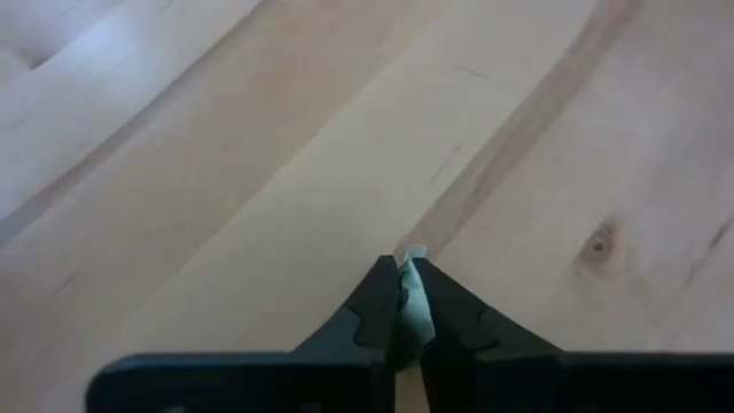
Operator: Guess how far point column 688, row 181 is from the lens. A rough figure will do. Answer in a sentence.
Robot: The camera sees point column 688, row 181 at a depth of 12 centimeters.
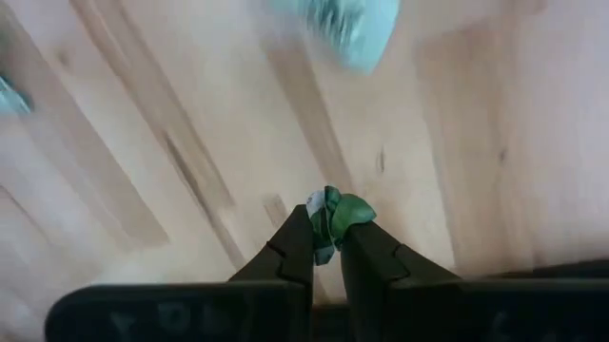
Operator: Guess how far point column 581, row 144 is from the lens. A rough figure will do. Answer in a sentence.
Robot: The camera sees point column 581, row 144 at a depth of 16 centimeters.
